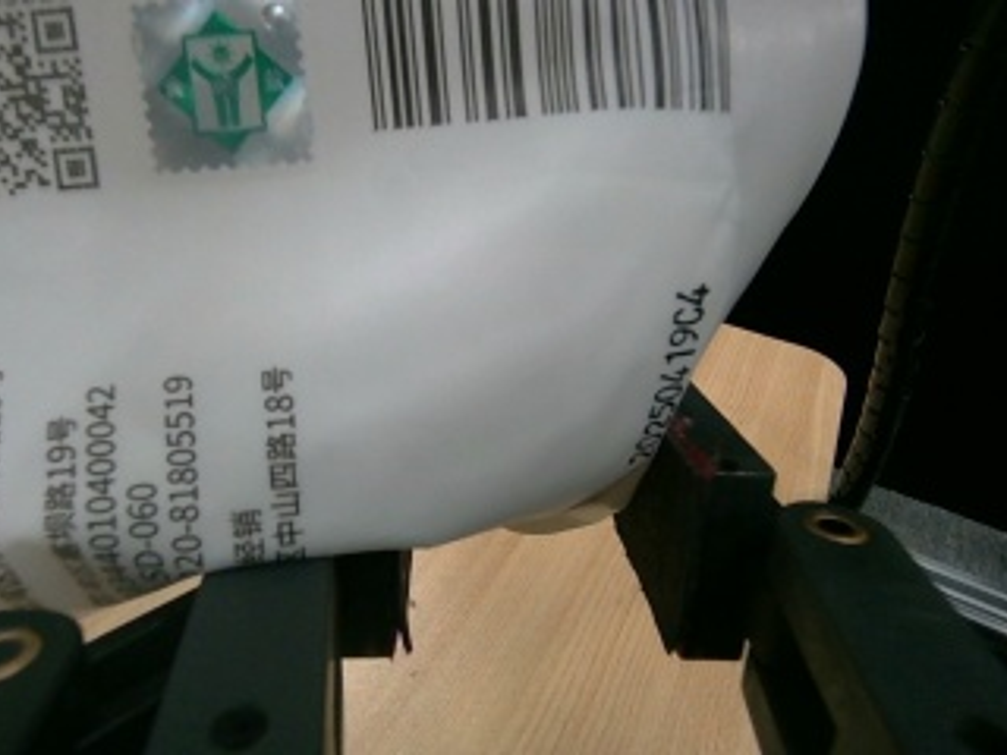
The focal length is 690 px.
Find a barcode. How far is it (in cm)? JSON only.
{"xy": [476, 61], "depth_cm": 6.0}
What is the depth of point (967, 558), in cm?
103.8
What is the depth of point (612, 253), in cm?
6.2
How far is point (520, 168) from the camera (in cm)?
6.1
